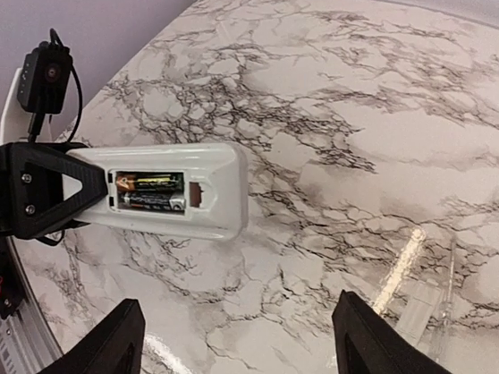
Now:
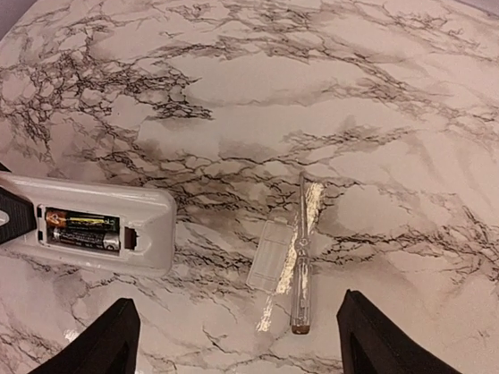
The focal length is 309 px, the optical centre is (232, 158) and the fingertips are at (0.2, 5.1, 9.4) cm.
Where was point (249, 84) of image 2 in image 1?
[411, 142]
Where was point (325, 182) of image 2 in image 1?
[473, 249]
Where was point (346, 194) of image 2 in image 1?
[488, 263]
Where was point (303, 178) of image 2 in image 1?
[455, 244]
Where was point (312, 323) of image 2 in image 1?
out of view
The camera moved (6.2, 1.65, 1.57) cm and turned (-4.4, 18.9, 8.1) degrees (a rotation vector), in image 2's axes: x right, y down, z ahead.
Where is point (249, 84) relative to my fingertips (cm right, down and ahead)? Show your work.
Same point in image 1: (411, 142)
Lens distortion: too large to triangulate
Estimated depth: about 31.4 cm
Right of the camera = (x - centre x) * depth / focal length = (249 - 232) * 31.4 / 309 = 1.7 cm
Down from the camera = (y - centre y) * depth / focal length = (84 - 158) * 31.4 / 309 = -7.5 cm
Offset = (right, down, depth) - fingertips = (1.7, -7.5, 31.4) - (0.2, 5.1, 9.4) = (1.5, -12.6, 22.0) cm
Between the fingers? no
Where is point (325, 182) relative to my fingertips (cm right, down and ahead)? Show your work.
Same point in image 1: (473, 249)
Lens distortion: too large to triangulate
Estimated depth: about 25.5 cm
Right of the camera: about 8.0 cm
Down from the camera: about 2.1 cm
Offset = (right, down, depth) - fingertips = (8.0, 2.1, 25.5) - (0.2, 5.1, 9.4) = (7.8, -3.0, 16.1) cm
Between the fingers? no
